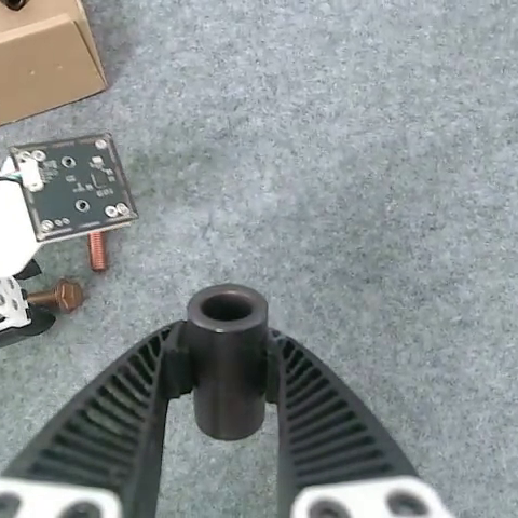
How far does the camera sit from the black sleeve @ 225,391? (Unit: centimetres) Approximately 12.4 centimetres
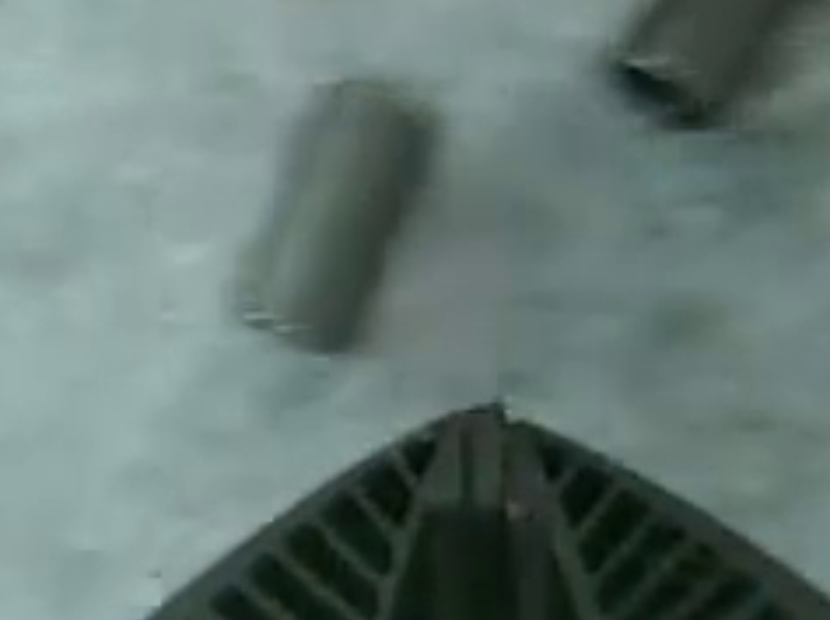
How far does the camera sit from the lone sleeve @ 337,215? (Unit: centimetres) Approximately 20.9 centimetres
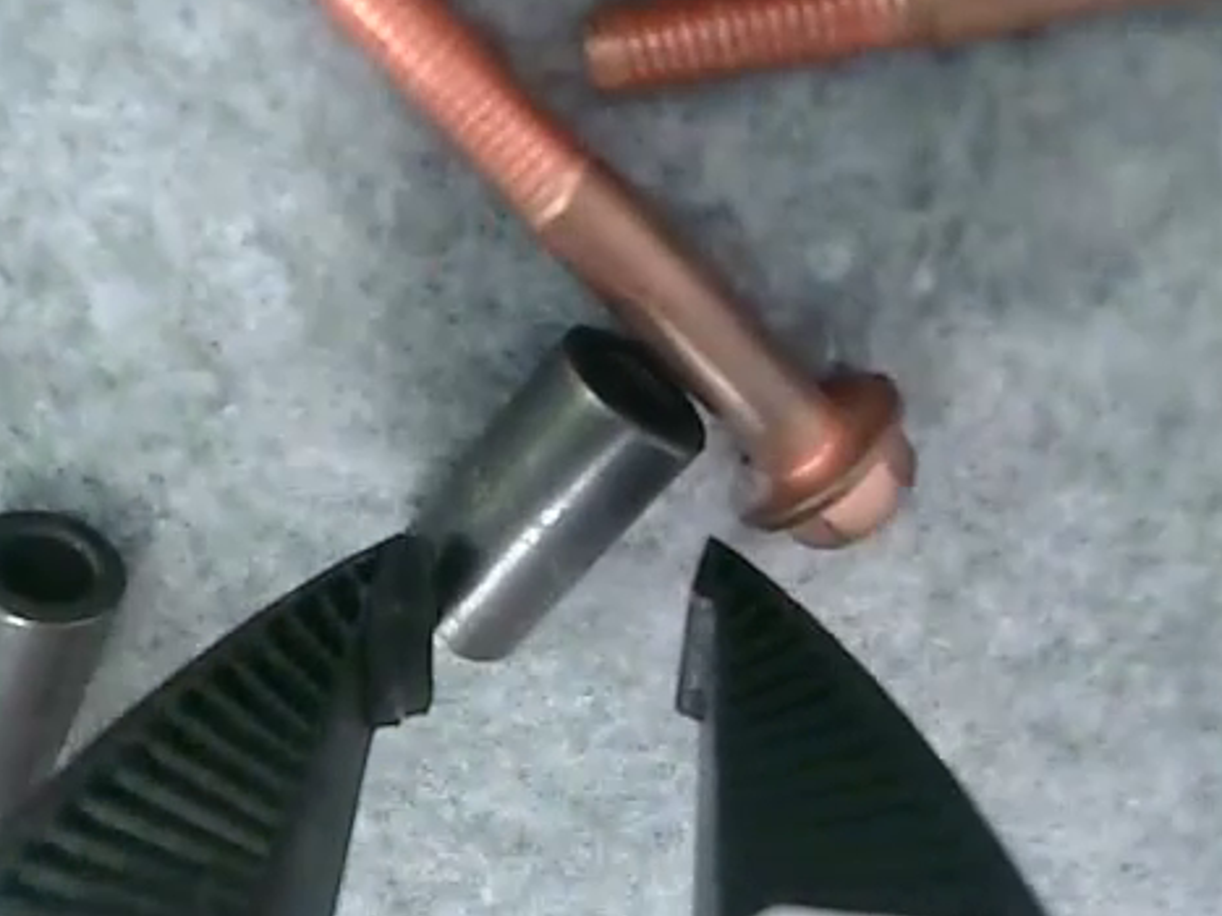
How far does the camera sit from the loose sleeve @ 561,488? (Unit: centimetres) Approximately 11.0 centimetres
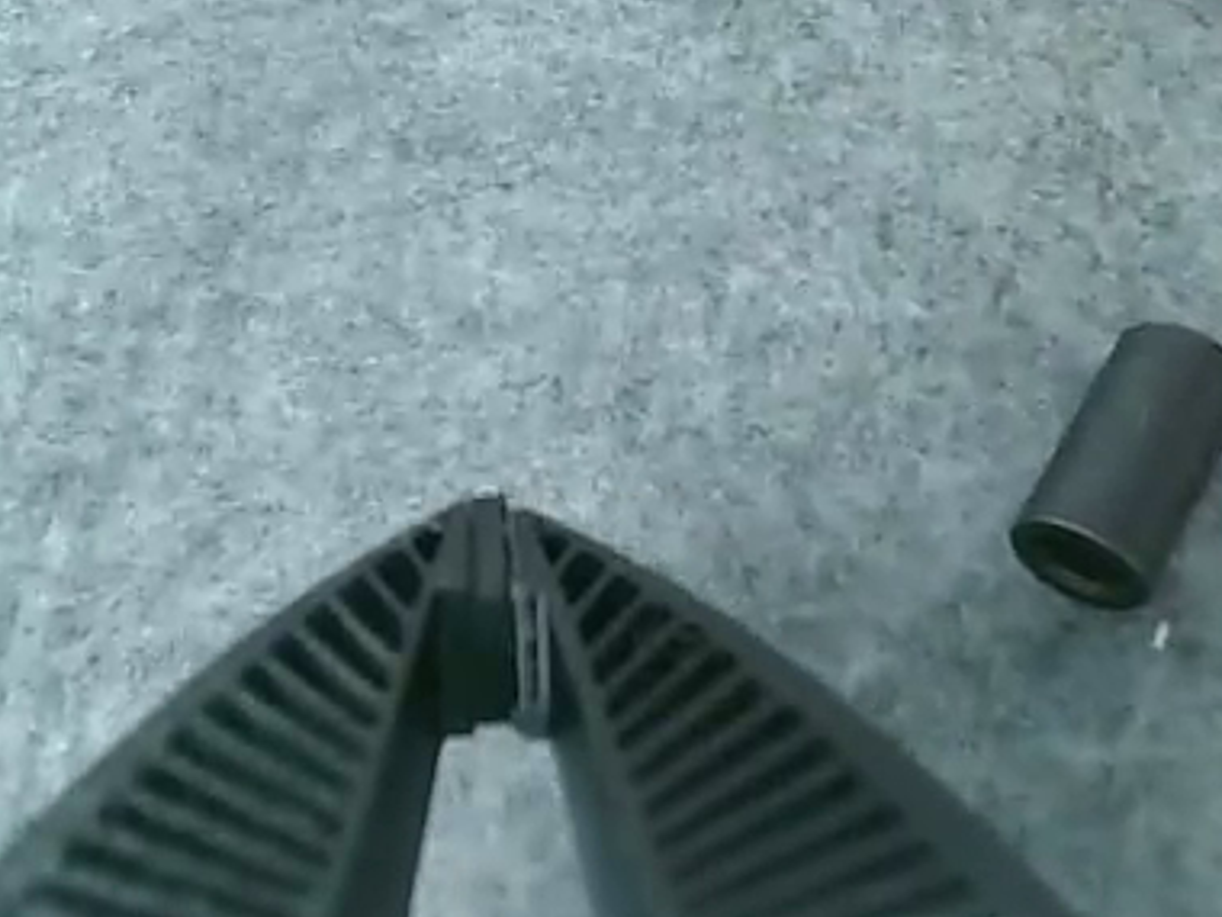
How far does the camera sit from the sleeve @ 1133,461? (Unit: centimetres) Approximately 17.8 centimetres
